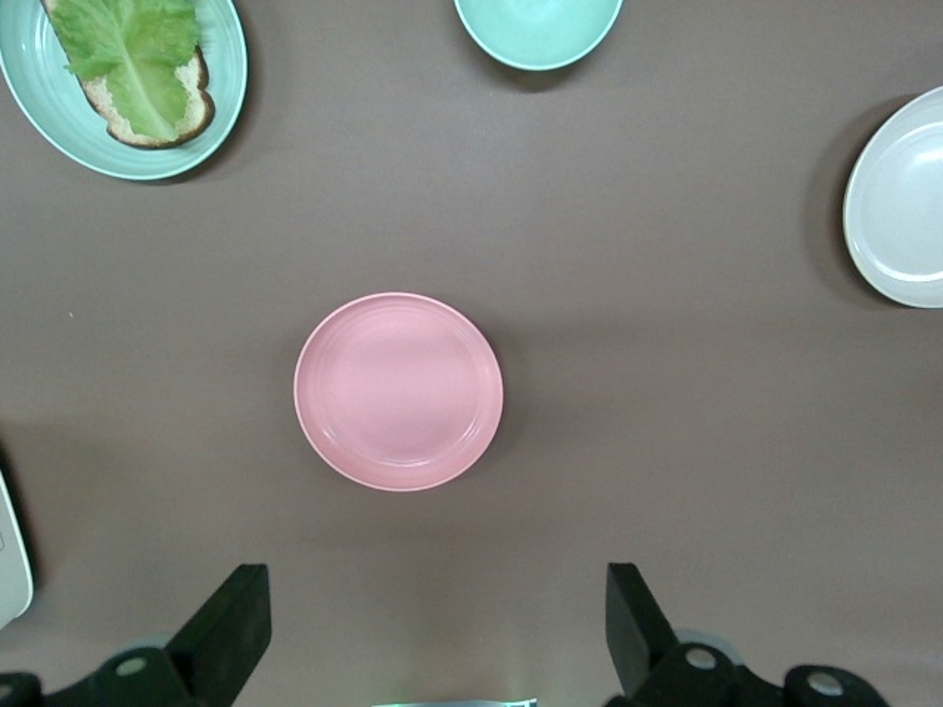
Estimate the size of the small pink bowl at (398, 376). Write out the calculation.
True size ≈ 19.4 cm
Edge pixels: (295, 392), (501, 392)
Size in pixels = 501 - 295 = 206 px
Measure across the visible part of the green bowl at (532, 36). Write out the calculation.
True size ≈ 10.4 cm
Edge pixels: (472, 35), (604, 35)
Size in pixels = 604 - 472 = 132 px
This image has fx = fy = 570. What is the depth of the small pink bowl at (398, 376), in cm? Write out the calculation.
Distance = focal length * true size / size in pixels = 570 * 19.4 / 206 = 53.7 cm
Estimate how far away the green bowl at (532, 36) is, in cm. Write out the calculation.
Distance = focal length * true size / size in pixels = 570 * 10.4 / 132 = 44.9 cm
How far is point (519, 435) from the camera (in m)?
0.58
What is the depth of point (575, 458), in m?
0.58
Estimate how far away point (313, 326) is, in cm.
54.5
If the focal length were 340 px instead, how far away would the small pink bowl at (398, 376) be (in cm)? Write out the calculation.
Distance = focal length * true size / size in pixels = 340 * 19.4 / 206 = 32.0 cm
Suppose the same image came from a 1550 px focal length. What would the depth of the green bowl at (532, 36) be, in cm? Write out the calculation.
Distance = focal length * true size / size in pixels = 1550 * 10.4 / 132 = 122.1 cm
